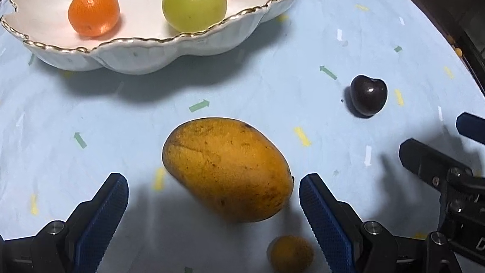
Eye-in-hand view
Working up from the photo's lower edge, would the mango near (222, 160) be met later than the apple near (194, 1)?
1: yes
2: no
2
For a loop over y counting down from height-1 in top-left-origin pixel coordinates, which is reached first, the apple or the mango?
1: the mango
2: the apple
1
